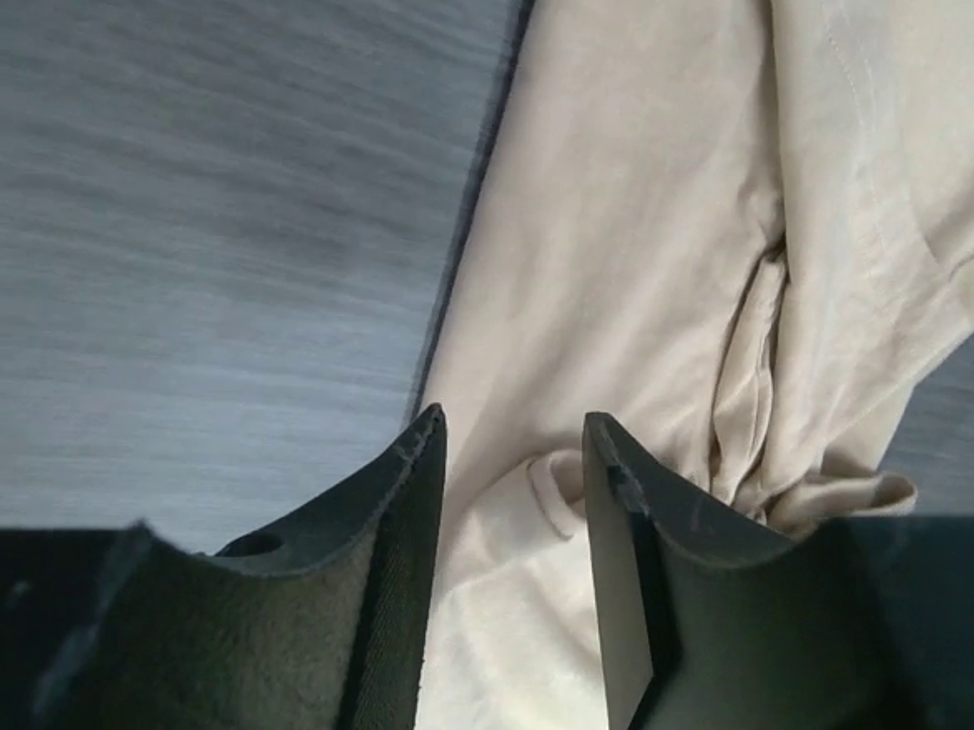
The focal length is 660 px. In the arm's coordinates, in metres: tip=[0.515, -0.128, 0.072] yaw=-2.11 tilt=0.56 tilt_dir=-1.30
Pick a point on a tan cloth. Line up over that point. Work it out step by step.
Tan cloth: pixel (773, 177)
Where the gripper would land: (452, 324)
Offset right in the image ≈ 0.109 m
Offset up in the image ≈ 0.034 m
Image right, in the arm's axes = (cos(yaw), sin(yaw)) = (cos(-2.11), sin(-2.11)) = (-0.513, -0.858)
Image up, in the arm's axes = (-sin(yaw), cos(yaw)) = (0.858, -0.513)
Move = offset right · image right + offset up · image up = 0.109 · (-0.513, -0.858) + 0.034 · (0.858, -0.513) = (-0.027, -0.111) m
Target = tip + move = (0.515, -0.128) + (-0.027, -0.111) = (0.488, -0.239) m
Distance to move = √((-0.027)² + (-0.111)²) = 0.114 m
Already lined up (within 0.02 m)? 0.114 ≥ 0.02, so no
